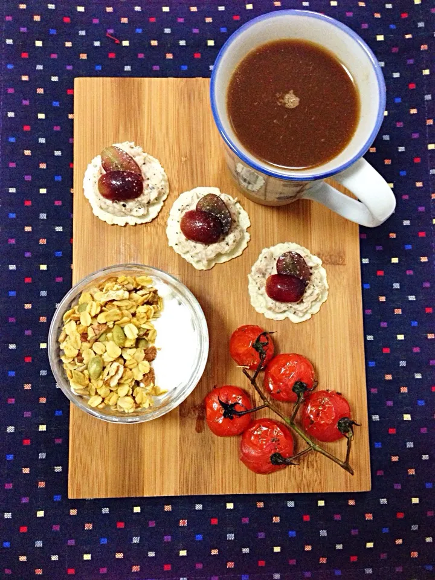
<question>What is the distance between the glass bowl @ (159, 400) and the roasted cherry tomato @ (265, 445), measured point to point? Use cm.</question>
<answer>Approximately 7.1 centimetres.</answer>
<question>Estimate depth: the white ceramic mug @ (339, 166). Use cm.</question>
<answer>Approximately 38.2 centimetres.</answer>
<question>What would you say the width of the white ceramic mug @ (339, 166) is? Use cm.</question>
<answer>Approximately 9.1 centimetres.</answer>
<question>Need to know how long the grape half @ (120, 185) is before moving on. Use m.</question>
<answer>Approximately 0.028 metres.</answer>
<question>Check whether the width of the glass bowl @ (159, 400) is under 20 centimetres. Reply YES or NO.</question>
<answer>YES.</answer>
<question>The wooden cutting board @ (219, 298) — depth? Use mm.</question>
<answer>Approximately 475 millimetres.</answer>
